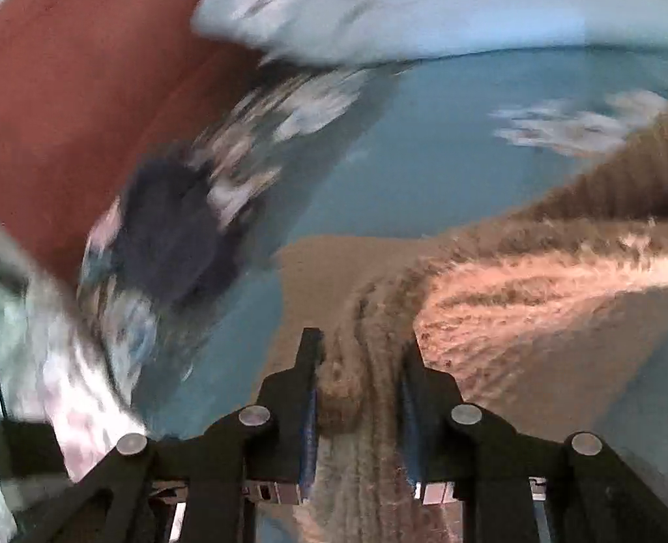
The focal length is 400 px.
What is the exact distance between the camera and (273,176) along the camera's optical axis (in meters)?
0.58

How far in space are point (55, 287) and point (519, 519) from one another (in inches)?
32.87

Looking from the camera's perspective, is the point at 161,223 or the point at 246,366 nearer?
the point at 246,366

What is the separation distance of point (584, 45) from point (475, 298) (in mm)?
458

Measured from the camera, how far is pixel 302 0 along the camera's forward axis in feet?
2.18

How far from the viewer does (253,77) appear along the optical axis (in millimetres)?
933

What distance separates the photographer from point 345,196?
0.46 metres

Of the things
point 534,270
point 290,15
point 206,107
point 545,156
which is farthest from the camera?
point 206,107

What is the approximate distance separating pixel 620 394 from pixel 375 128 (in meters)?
0.44

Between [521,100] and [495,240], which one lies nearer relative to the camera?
[495,240]

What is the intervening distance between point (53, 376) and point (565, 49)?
0.86 metres

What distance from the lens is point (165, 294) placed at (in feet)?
1.56

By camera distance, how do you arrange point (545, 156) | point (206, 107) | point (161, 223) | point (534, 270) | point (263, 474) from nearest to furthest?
1. point (263, 474)
2. point (534, 270)
3. point (545, 156)
4. point (161, 223)
5. point (206, 107)

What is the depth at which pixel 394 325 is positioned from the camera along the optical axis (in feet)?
0.39

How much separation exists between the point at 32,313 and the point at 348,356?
76.4 cm

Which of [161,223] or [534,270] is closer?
[534,270]

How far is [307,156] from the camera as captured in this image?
0.56m

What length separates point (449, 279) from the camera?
13.0 centimetres

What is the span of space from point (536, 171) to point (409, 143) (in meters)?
0.17

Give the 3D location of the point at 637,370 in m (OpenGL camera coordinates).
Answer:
(0.191, -0.069, -0.197)

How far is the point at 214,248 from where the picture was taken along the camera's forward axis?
50.2cm

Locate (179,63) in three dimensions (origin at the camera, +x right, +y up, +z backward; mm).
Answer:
(-379, 487, -816)

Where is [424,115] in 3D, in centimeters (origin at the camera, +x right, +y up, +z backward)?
(11.5, 19.8, -47.3)
